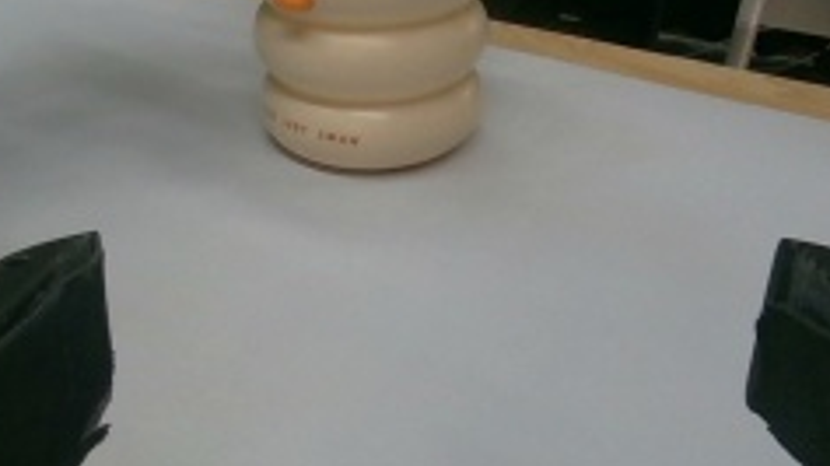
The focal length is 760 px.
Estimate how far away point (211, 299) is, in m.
0.266
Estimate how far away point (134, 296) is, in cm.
26.8
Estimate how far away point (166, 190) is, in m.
0.325
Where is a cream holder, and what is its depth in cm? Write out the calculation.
Position in the image: (372, 19)
Opposite edges: (257, 33), (485, 33)
Size in pixels = 485 - 257 = 228 px
Real size ~ 9.5 cm
Depth = focal length * real size / size in pixels = 760 * 9.5 / 228 = 31.7 cm
